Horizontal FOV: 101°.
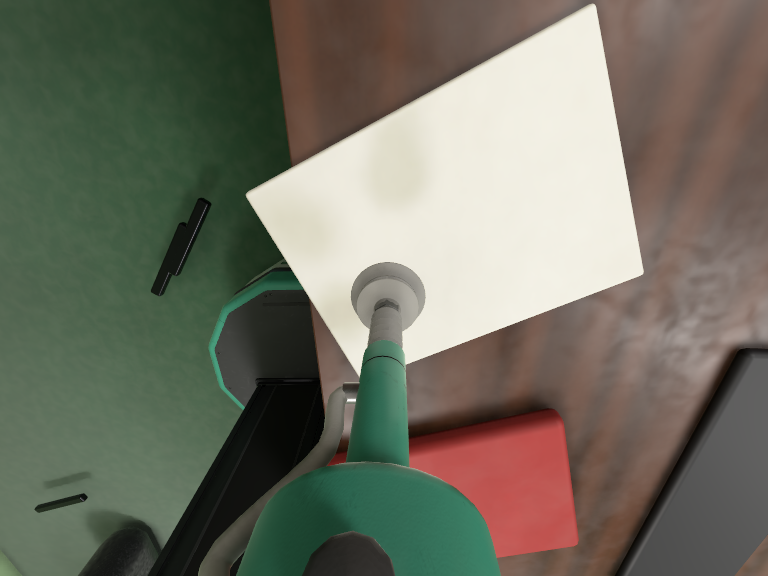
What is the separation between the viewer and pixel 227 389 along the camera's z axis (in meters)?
0.960

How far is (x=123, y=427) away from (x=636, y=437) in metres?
1.803

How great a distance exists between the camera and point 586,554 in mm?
383

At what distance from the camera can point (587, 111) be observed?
0.196m

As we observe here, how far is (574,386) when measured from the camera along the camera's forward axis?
0.936 ft

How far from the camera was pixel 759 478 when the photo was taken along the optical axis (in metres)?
0.309

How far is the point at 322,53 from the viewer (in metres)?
0.192

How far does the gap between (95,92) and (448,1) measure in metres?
1.154

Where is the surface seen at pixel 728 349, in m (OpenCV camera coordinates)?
(0.290, 0.052, 0.267)

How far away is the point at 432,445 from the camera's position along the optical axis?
29.3cm

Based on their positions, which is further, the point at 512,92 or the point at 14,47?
the point at 14,47

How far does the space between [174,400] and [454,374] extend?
56.59 inches

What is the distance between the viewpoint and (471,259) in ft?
0.770

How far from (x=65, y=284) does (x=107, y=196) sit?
394 millimetres

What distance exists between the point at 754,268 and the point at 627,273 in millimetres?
98

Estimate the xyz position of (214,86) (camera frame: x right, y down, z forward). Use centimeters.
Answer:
(-46.4, -55.2, 86.6)

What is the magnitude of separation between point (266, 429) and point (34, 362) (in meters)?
1.191

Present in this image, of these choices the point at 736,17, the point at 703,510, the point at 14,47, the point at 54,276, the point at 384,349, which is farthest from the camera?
the point at 54,276

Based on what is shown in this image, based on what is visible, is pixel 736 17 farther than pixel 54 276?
No

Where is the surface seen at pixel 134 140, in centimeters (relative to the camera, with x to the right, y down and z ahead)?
(-72.9, -43.1, 92.4)

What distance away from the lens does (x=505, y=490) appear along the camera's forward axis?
1.014ft

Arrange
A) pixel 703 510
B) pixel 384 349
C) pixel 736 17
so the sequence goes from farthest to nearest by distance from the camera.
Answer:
pixel 703 510 → pixel 736 17 → pixel 384 349

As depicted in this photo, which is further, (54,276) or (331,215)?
(54,276)
